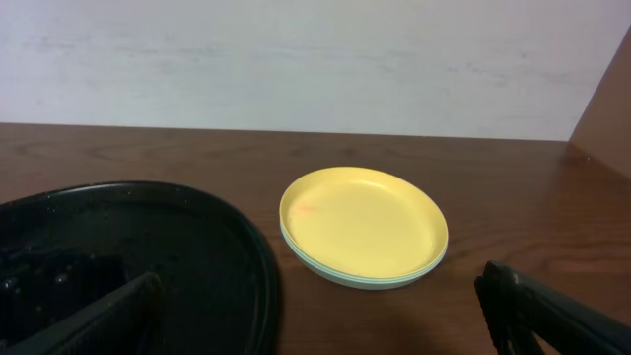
measured depth of the point at (355, 48) = 55 cm
sensor-to-point at (328, 101) distance = 59 cm
proximity winner the point at (275, 208) vs the point at (331, 163) = The point at (275, 208)
estimated 3D distance, the point at (355, 74) to the point at (221, 252) = 39 cm
nearer of the point at (355, 74) and the point at (221, 252) = The point at (221, 252)
depth to the point at (436, 308) = 29 cm
